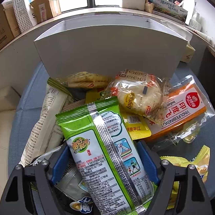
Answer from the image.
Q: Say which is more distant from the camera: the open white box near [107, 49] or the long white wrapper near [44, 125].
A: open white box
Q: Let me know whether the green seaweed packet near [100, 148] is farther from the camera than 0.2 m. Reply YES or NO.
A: NO
